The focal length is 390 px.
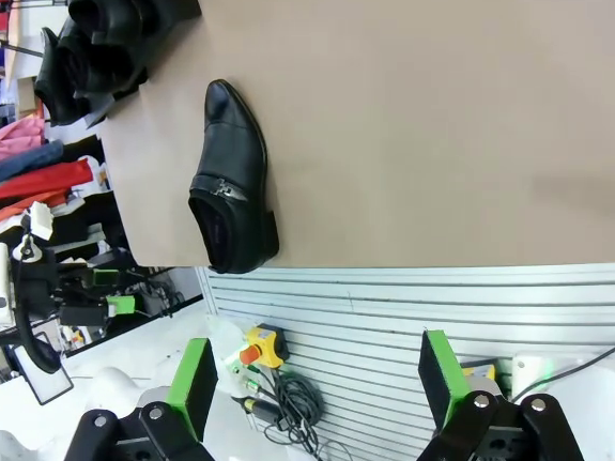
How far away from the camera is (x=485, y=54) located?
0.303 metres

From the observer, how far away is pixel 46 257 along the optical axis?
0.416 m

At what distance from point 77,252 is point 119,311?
5.600ft

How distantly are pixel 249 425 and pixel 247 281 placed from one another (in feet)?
1.681

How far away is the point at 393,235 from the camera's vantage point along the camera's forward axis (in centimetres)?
43.1

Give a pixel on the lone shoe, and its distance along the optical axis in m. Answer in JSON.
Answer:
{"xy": [231, 198], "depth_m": 0.495}

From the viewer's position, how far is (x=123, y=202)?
36.55 inches

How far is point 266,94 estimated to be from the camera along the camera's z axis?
0.495 metres

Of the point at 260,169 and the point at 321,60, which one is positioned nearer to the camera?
the point at 321,60

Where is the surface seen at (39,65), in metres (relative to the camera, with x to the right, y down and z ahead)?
(-2.864, -1.756, 3.168)

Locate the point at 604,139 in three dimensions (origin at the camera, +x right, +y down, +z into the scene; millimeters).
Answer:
(252, -77, 254)

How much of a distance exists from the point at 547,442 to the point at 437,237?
332 mm

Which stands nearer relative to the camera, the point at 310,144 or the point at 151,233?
the point at 310,144

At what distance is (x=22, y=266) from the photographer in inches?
14.87

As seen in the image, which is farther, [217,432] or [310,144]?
[217,432]

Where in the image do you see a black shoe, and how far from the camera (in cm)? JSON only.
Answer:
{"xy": [103, 27], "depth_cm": 47.0}

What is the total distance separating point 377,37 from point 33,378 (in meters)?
1.121

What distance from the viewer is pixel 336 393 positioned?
2.624ft

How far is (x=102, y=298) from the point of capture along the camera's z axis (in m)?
0.444
